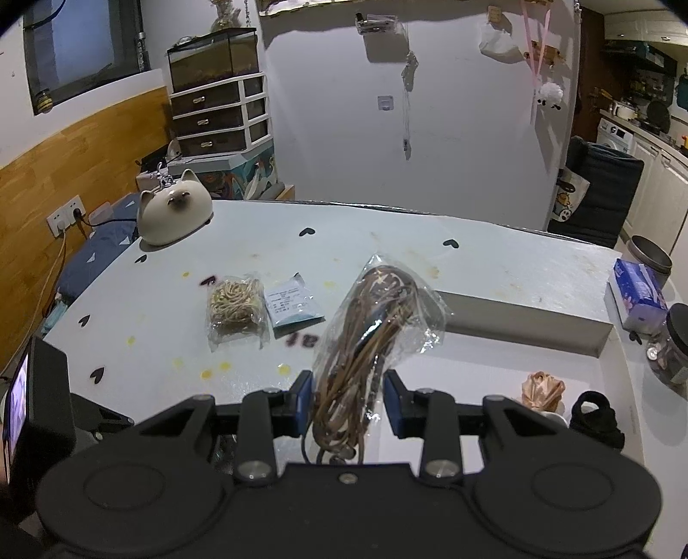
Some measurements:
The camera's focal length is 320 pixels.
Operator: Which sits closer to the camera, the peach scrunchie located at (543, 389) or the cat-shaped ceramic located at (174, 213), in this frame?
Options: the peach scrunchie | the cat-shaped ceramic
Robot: the peach scrunchie
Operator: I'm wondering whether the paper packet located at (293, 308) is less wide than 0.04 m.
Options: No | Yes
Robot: No
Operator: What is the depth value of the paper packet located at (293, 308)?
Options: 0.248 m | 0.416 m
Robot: 0.416 m
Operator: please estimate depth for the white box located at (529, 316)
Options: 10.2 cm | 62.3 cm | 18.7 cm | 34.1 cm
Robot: 34.1 cm
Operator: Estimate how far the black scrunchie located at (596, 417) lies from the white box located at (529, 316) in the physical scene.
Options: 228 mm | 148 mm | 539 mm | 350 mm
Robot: 148 mm
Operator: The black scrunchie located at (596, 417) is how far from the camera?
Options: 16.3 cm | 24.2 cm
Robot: 24.2 cm
